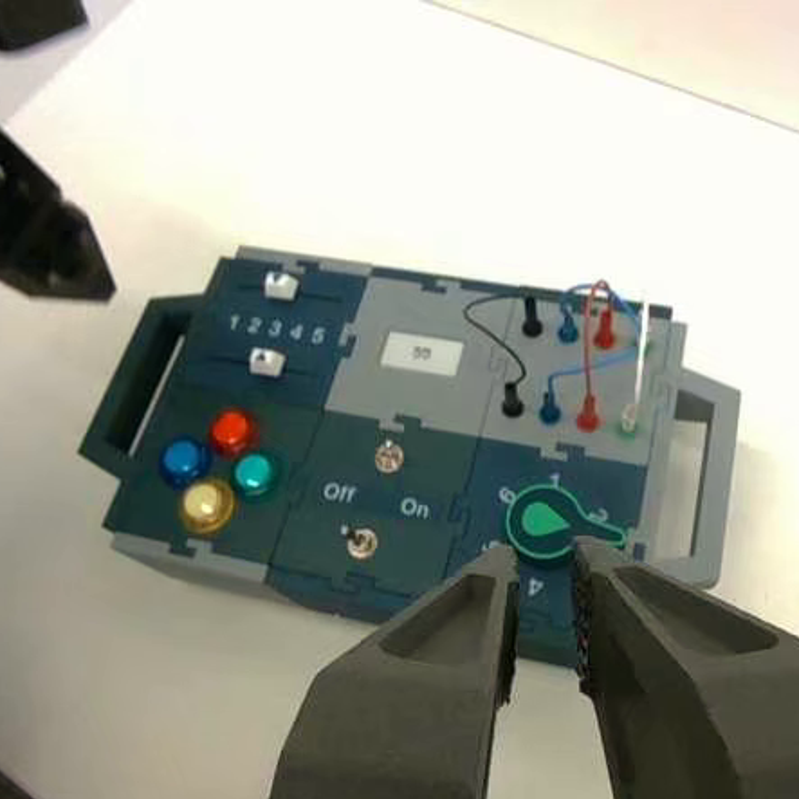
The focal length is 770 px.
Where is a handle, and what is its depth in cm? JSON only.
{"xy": [168, 311], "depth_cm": 51.5}
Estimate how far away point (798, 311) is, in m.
0.58
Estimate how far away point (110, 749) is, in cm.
48.8
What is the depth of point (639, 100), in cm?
68.4
